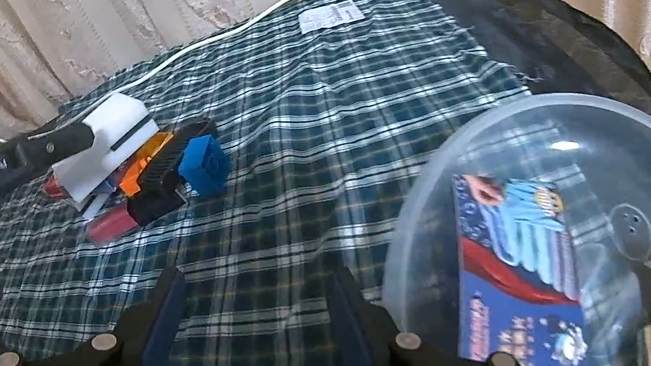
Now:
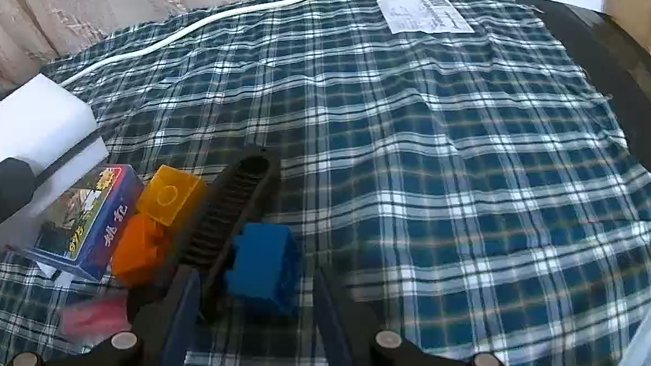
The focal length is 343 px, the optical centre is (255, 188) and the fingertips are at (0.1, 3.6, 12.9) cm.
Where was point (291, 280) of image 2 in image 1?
[210, 159]
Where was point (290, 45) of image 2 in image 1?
[235, 57]
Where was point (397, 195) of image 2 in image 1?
[283, 117]
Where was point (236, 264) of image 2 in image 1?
[183, 161]
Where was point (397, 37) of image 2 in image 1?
[305, 35]
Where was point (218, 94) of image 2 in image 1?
[187, 96]
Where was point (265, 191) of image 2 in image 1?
[206, 129]
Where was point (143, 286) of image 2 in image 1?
[139, 193]
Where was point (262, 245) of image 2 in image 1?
[197, 147]
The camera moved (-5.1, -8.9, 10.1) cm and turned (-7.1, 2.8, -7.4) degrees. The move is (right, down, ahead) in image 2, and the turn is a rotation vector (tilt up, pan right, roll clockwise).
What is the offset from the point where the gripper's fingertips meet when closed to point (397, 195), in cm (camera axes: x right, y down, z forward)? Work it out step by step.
In image 1: (283, 117)
Lens distortion: small
Corrected for the turn = (283, 117) rotated by (7.1, -2.8, 7.4) degrees = (279, 75)
Disparity in y = 75 − 195 = -120 px
Pixels from centre = 75 − 188 = -113 px
Depth = (focal length × move down − pixels from centre × move ahead) / disparity = (343 × (-8.9) − (-113) × 10.1) / (-120) = (-3052.7 − (-1141.3)) / (-120) = -1911.4 / (-120) = 15.9 cm
Right of the camera ≈ 7.0 cm
Down from the camera ≈ 0.4 cm
Offset = (right, down, depth) − fingertips = (7.0, 0.4, 15.9) − (0.1, 3.6, 12.9) = (6.9, -3.2, 3.0) cm
If I closed now, would that point be between the fingertips? no
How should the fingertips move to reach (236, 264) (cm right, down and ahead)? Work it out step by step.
In image 1: (183, 161)
Lens distortion: small
Corrected for the turn = (183, 161) rotated by (7.1, -2.8, 7.4) degrees = (171, 107)
Disparity in y = 107 − 264 = -157 px
Pixels from centre = 107 − 188 = -81 px
Depth = (focal length × move down − pixels from centre × move ahead) / disparity = (343 × (-8.9) − (-81) × 10.1) / (-157) = (-3052.7 − (-818.1)) / (-157) = -2234.6 / (-157) = 14.2 cm
Right of the camera = (x − centre x) × depth / focal length = (236 − 255) × 14.2 / 343 = -0.8 cm
Down from the camera = (y − centre y) × depth / focal length = (264 − 188) × 14.2 / 343 = 3.1 cm
Offset = (right, down, depth) − fingertips = (-0.8, 3.1, 14.2) − (0.1, 3.6, 12.9) = (-0.9, -0.5, 1.3) cm
If I closed now, would that point be between the fingertips? maybe
